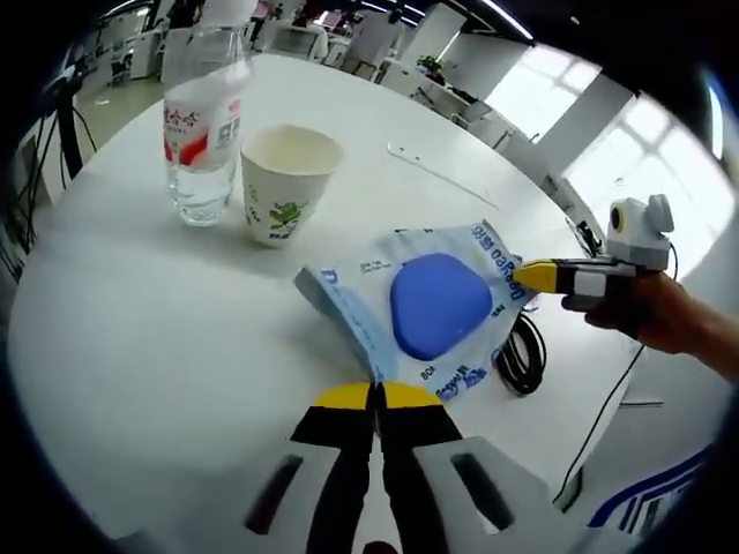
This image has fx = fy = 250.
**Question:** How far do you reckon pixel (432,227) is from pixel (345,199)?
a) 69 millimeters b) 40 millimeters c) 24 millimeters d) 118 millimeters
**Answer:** d) 118 millimeters

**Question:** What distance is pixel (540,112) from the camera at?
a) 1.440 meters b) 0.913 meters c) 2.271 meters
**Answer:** c) 2.271 meters

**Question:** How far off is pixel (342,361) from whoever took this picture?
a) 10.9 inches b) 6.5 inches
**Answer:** b) 6.5 inches

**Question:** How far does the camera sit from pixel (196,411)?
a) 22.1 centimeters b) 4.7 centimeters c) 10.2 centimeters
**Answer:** c) 10.2 centimeters

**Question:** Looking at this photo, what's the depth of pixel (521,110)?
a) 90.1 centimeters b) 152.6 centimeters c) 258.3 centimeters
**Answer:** c) 258.3 centimeters

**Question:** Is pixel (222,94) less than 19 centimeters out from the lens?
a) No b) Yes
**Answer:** b) Yes

